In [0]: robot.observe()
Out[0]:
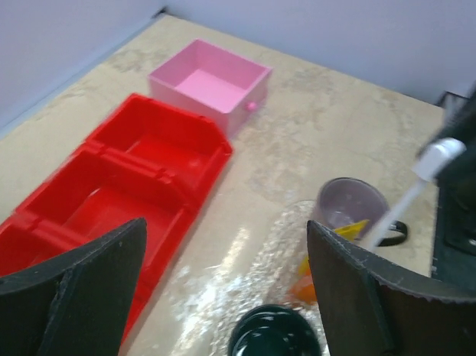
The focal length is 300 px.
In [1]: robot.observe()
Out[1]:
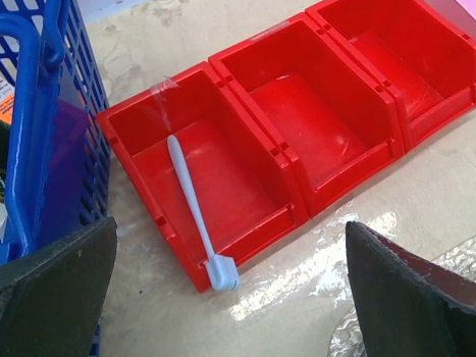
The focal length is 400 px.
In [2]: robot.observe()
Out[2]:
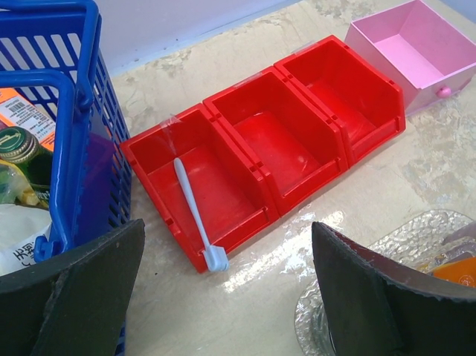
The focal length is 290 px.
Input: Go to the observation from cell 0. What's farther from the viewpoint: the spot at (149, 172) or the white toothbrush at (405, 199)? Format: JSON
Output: {"value": "spot at (149, 172)"}
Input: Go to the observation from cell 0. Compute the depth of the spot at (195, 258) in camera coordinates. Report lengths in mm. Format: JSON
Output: {"value_mm": 405}
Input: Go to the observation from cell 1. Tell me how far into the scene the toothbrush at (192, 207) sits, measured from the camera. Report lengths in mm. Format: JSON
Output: {"value_mm": 367}
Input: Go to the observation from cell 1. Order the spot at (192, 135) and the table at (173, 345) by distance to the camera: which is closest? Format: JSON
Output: {"value": "table at (173, 345)"}
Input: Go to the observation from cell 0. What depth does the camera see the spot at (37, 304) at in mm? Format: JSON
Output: {"value_mm": 68}
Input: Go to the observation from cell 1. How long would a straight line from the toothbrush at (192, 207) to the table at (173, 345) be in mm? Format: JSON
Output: {"value_mm": 121}
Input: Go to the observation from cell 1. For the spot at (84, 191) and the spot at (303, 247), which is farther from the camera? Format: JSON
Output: {"value": "spot at (303, 247)"}
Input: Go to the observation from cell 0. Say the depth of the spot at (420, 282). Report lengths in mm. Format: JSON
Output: {"value_mm": 75}
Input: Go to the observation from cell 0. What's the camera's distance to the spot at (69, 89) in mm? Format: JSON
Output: {"value_mm": 583}
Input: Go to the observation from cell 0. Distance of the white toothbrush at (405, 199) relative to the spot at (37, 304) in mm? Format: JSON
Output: {"value_mm": 250}
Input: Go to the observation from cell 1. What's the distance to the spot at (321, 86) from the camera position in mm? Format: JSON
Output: {"value_mm": 440}
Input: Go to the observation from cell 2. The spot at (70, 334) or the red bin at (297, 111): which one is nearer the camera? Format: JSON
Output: {"value": "spot at (70, 334)"}
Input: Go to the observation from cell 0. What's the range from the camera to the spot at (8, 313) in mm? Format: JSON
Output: {"value_mm": 60}
